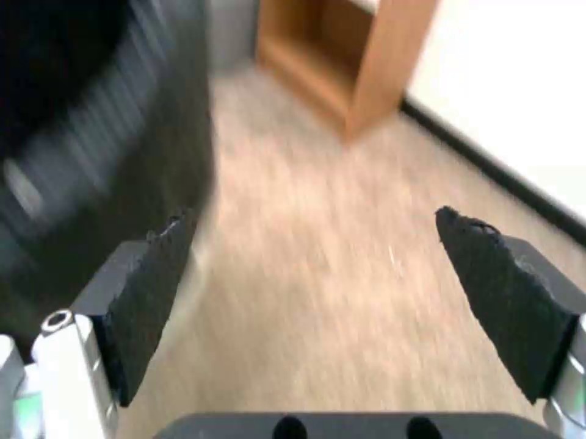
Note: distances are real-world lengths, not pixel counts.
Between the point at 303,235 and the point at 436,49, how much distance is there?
647 mm

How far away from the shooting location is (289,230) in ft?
2.019

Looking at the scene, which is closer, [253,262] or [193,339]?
[193,339]

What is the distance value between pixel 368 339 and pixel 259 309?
0.629ft

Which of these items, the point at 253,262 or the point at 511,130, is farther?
the point at 511,130

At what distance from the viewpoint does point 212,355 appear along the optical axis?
44.4cm

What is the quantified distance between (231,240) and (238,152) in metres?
0.221

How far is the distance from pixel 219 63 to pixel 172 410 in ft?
2.450

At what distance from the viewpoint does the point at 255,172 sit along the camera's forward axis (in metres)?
0.697

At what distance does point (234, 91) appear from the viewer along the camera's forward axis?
0.885 metres

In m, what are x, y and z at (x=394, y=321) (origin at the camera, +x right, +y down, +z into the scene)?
(0.185, 0.141, 0.543)

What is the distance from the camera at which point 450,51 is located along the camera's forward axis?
2.873ft

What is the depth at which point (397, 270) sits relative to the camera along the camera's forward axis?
615 mm

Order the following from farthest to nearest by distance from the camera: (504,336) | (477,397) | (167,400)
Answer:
1. (477,397)
2. (167,400)
3. (504,336)

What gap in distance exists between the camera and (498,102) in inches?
32.57

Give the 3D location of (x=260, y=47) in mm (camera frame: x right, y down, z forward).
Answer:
(-108, -418, 959)

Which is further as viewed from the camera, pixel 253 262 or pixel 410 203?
pixel 410 203

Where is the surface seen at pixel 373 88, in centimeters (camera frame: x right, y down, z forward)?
(21.7, -26.8, 81.1)

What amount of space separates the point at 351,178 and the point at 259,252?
1.028ft

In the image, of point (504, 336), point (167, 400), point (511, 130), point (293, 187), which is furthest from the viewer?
point (511, 130)

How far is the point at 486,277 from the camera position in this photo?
0.097 metres

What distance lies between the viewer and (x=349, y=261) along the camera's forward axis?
60.2 centimetres

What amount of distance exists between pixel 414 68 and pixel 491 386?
0.732 meters
